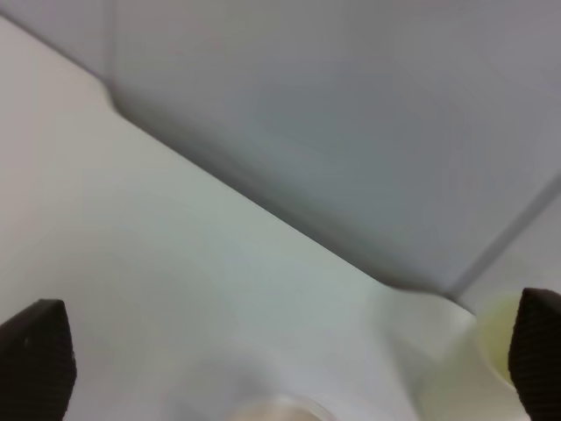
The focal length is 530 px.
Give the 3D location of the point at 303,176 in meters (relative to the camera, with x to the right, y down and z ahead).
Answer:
(0.023, -0.033, 0.472)

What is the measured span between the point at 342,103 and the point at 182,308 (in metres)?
0.195

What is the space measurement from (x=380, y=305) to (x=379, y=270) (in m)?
0.053

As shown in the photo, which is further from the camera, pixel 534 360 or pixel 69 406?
pixel 69 406

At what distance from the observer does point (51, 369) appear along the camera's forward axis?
0.106 meters

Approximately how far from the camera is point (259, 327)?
39.8cm

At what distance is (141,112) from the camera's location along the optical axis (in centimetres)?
56.4

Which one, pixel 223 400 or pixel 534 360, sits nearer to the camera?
pixel 534 360

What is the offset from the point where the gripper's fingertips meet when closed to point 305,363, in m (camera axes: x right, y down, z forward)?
(0.015, 0.079, 0.267)

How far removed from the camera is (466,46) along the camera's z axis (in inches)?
12.53

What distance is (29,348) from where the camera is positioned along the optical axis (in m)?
0.097

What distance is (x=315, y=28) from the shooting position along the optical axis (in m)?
0.373

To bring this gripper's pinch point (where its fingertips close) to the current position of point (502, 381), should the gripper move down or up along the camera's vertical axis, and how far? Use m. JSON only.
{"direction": "down", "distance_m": 0.060}

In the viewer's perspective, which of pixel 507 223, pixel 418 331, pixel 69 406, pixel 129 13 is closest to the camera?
pixel 69 406

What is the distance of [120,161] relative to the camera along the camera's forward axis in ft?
1.586

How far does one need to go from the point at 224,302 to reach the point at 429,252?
0.173m

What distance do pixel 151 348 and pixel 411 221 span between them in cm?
22.3

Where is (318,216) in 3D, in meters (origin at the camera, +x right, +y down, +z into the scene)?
(0.038, 0.002, 0.493)

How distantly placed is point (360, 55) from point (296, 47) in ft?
0.174

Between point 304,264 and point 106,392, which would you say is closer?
point 106,392

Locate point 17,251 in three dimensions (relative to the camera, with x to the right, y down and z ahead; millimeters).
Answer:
(-196, 28, 400)

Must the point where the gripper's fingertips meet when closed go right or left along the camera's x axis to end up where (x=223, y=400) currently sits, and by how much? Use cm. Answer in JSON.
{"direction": "left", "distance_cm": 4.1}

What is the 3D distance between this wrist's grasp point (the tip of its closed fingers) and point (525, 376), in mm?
50

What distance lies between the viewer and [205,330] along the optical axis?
1.272 feet

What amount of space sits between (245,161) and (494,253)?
236mm

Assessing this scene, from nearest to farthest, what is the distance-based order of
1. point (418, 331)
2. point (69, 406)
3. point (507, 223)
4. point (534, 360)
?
1. point (534, 360)
2. point (69, 406)
3. point (507, 223)
4. point (418, 331)

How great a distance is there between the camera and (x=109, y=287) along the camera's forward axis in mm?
395
